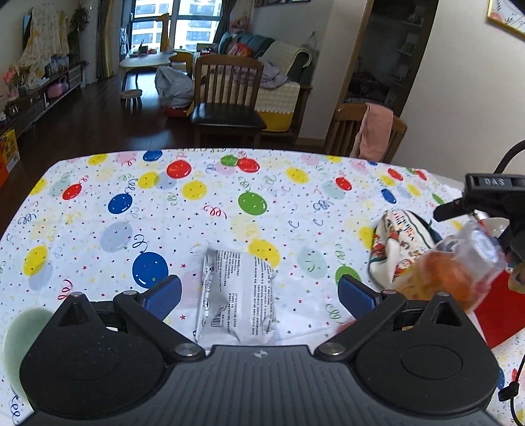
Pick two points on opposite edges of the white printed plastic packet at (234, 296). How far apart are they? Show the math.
Real span ≈ 7.0 cm
Edges: (200, 296), (273, 296)
Span in pixels = 273 − 200 = 73 px
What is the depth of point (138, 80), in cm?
292.2
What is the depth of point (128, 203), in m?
0.32
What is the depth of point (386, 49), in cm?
250.0
